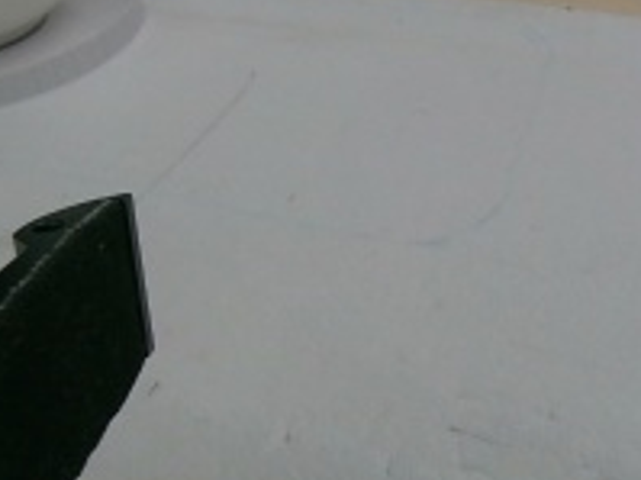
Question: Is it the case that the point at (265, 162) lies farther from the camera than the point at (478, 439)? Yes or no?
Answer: yes

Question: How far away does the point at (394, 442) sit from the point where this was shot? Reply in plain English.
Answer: The depth is 18.5 cm.

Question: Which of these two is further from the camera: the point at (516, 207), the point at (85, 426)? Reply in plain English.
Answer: The point at (516, 207), by depth.

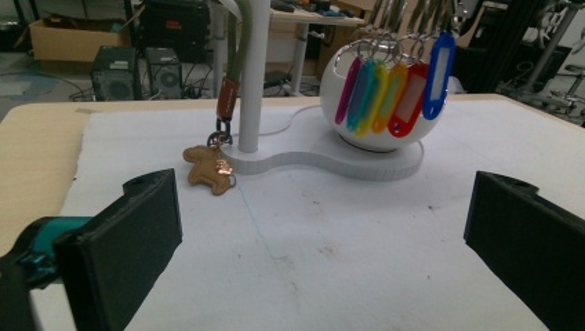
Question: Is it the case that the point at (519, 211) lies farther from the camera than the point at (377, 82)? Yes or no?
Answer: no

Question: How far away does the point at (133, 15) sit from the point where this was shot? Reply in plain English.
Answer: The depth is 228.0 cm.

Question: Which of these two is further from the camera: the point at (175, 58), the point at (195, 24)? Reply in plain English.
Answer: The point at (195, 24), by depth.

